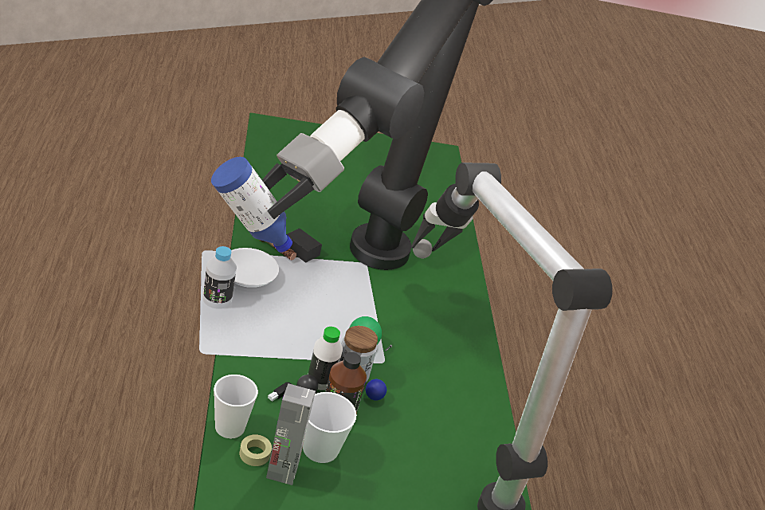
How far from the box at (x=304, y=245) is the cup at (x=329, y=418)? No need to be exact. Answer in a sentence. -> My estimate is 50 cm.
Next: the cup at (x=329, y=418) or pixel (x=374, y=213), which is closer to the camera? Answer in a sentence. -> The cup at (x=329, y=418) is closest.
Ranking the box at (x=304, y=245) and pixel (x=245, y=382) by distance from the camera, which comes out farther? Answer in a sentence. -> The box at (x=304, y=245) lies farther out.
Which is further off, pixel (x=336, y=117) or pixel (x=502, y=328)? Answer in a sentence. -> That's pixel (x=502, y=328).
Which of pixel (x=201, y=429) and pixel (x=365, y=262) is the camera farther from? Answer in a sentence. -> Pixel (x=201, y=429) is further away.
Estimate how far from the lens pixel (x=526, y=436) is. No need to be exact. Tell me briefly. -> Roughly 148 cm.
how far between pixel (x=336, y=117) and pixel (x=201, y=429)
No need to be exact. Tell me briefly. -> Estimated: 137 cm.
